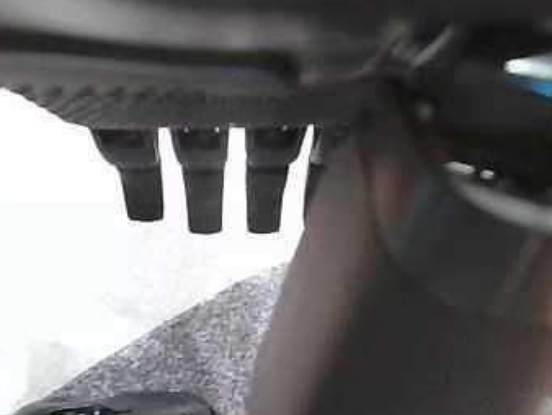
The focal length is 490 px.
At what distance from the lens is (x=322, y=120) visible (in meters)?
0.07

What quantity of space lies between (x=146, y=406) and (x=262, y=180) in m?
0.35

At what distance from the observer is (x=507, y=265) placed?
0.05m

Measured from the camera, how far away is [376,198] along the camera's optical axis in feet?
0.17

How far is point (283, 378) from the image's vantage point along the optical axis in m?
0.07

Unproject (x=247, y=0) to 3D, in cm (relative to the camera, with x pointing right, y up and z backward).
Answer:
(-0.3, 2.0, -5.1)

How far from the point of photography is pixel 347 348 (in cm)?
5.4

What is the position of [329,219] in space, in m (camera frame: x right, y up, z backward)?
(0.006, -0.002, -0.060)

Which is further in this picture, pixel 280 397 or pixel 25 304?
pixel 25 304

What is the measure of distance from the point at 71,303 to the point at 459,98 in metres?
0.50

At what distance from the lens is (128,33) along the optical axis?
5.3 centimetres

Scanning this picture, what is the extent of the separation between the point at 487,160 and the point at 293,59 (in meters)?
0.02

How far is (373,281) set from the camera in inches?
1.99

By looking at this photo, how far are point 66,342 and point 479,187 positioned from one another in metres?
0.51

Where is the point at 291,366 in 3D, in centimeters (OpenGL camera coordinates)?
(0.2, -2.1, -6.3)

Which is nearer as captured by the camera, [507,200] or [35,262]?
[507,200]

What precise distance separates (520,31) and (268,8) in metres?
0.03

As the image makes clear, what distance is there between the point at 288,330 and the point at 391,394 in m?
0.02

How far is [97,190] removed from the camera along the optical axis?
0.54 metres

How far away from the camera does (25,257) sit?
0.49 meters

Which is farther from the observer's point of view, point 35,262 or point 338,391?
point 35,262
